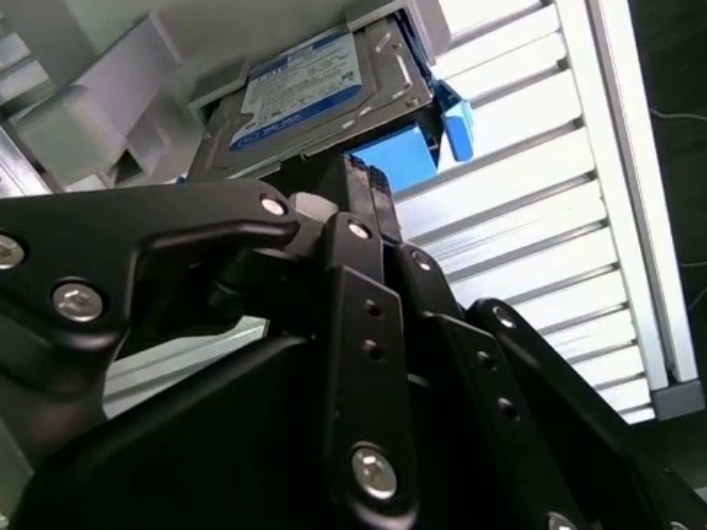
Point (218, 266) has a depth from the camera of 105 millimetres.
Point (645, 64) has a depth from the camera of 1166 millimetres.
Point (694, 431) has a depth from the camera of 1862 millimetres.
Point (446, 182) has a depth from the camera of 377 millimetres.
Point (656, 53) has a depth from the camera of 1156 millimetres.
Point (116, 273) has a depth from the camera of 78 millimetres.
